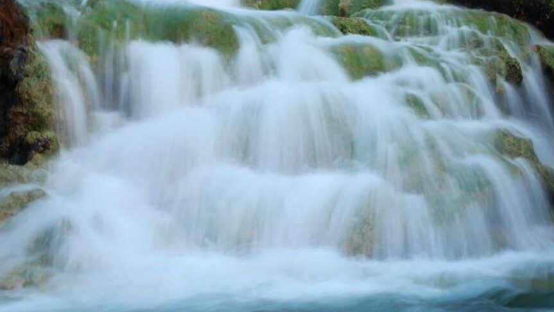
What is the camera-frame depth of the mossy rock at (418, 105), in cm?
782.8
